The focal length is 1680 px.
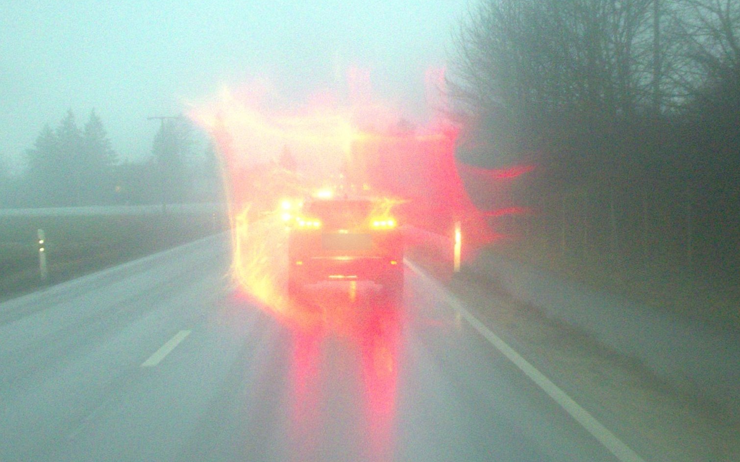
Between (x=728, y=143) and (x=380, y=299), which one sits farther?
(x=728, y=143)

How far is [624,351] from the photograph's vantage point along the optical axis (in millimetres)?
17688

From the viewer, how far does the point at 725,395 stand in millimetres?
12766

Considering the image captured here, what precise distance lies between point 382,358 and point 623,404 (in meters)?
11.9

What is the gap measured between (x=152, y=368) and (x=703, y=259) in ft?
81.7

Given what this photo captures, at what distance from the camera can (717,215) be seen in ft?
114

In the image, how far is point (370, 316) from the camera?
80.4 ft

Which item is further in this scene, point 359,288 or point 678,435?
point 359,288

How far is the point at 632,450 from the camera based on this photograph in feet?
33.8

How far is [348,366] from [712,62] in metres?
9.39

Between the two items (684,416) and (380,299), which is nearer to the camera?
(684,416)

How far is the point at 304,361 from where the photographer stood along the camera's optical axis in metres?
24.4

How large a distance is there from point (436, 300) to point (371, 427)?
2.07 m

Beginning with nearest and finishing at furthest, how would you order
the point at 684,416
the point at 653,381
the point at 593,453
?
the point at 593,453 < the point at 684,416 < the point at 653,381

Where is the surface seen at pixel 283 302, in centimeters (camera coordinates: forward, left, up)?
(2451, 127, -104)

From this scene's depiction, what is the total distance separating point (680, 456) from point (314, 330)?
14.3m

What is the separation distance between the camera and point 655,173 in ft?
142

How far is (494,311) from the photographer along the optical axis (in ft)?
75.1

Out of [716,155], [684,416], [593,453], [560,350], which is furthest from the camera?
[716,155]

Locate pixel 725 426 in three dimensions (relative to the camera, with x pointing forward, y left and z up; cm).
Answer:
(1249, -264, -144)

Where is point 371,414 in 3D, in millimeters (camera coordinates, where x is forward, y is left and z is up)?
(24200, -22, -2626)

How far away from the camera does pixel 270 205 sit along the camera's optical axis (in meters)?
24.3

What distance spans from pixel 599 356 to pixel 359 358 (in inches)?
285
